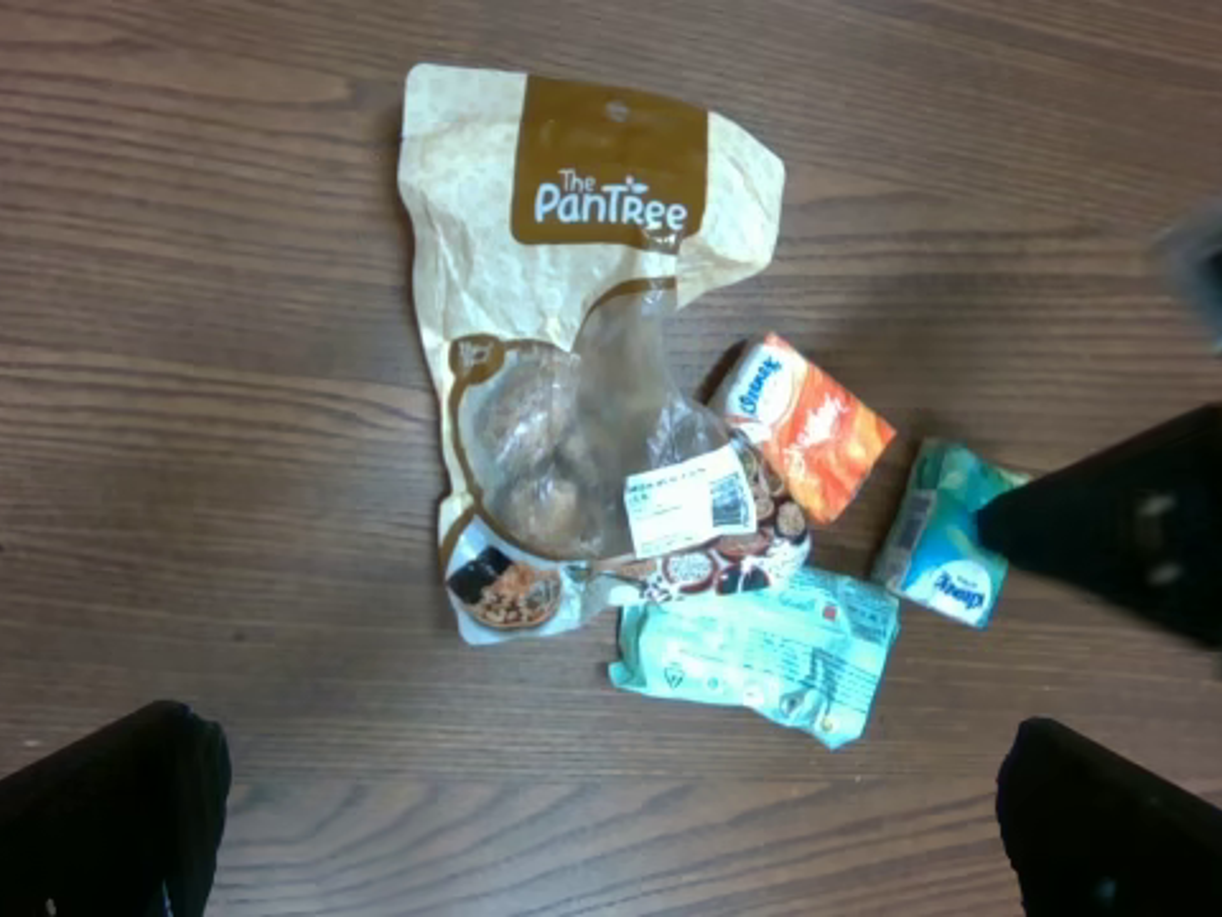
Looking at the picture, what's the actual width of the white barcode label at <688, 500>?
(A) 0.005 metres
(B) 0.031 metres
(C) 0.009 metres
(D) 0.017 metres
(B) 0.031 metres
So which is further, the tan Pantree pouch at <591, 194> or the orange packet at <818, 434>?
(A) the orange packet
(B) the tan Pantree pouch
(A) the orange packet
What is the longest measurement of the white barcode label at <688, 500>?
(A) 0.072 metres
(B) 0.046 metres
(B) 0.046 metres
